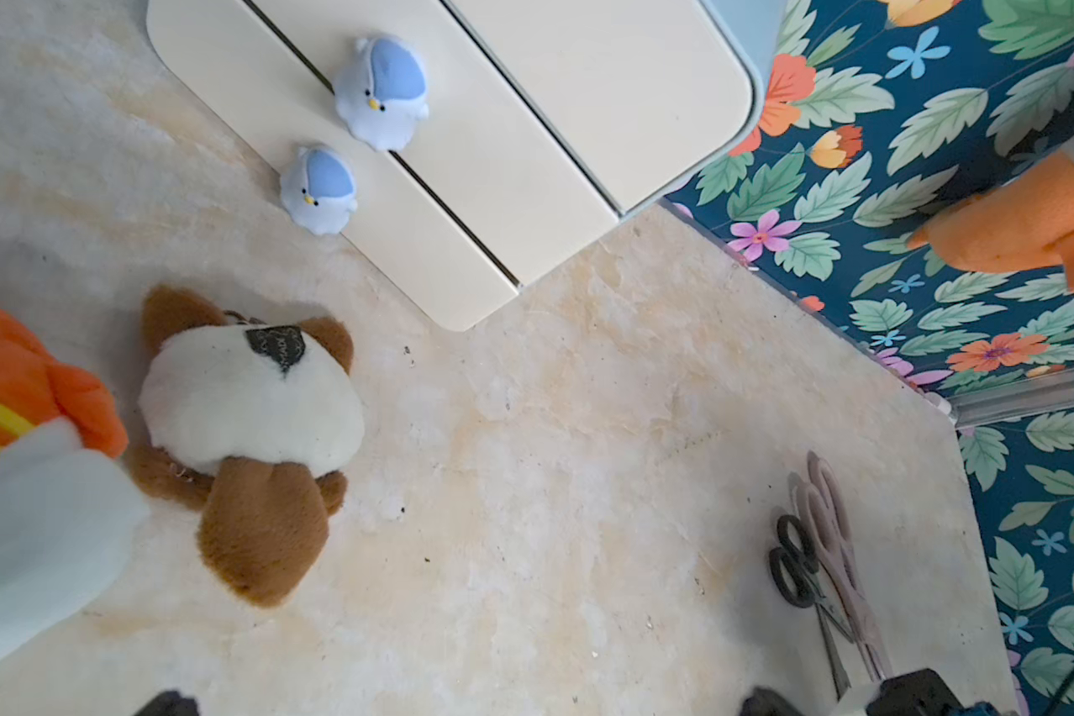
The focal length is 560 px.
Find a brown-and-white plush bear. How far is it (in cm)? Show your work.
Pixel: (248, 400)
Edges: (214, 571), (262, 324)
Size in pixels = sqrt((262 - 214)^2 + (571 - 324)^2) = 252 px
Physical size: about 7.8 cm
Distance from the camera = focal length * physical size / size in pixels = 560 * 7.8 / 252 = 17.3 cm
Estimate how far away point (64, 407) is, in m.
0.146
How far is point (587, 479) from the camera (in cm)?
31.5
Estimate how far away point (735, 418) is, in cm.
42.2
